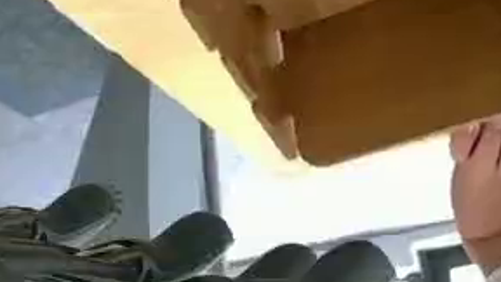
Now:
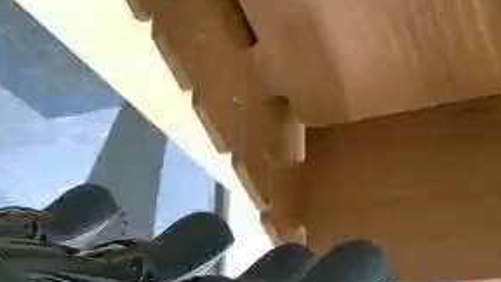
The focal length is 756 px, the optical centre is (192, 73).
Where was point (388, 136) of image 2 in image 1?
[354, 26]
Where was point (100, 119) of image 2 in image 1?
[80, 110]
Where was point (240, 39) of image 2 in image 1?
out of view
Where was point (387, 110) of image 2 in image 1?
[350, 4]
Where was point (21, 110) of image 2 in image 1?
[1, 113]
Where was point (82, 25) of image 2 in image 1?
out of view
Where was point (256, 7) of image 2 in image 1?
out of view
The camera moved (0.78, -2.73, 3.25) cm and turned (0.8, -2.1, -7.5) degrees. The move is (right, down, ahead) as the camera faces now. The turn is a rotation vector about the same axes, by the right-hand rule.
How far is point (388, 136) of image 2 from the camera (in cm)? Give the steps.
In image 1: (354, 26)
Lens distortion: small
Corrected for the turn = (354, 26) rotated by (-0.8, 2.1, 7.5) degrees = (387, 60)
Shift in y = 60 - 136 = -76 px
Pixels from centre = 60 - 73 = -13 px
Depth = (focal length · move down - pixels from centre · move ahead) / shift = (756 · (-2.73) - (-13) · 3.25) / (-76) = (-2063.88 - (-42.25)) / (-76) = -2021.63 / (-76) = 26.6 cm
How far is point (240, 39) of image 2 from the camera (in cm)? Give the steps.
In image 1: out of view, so can't triangulate
Depth ≈ 25.8 cm
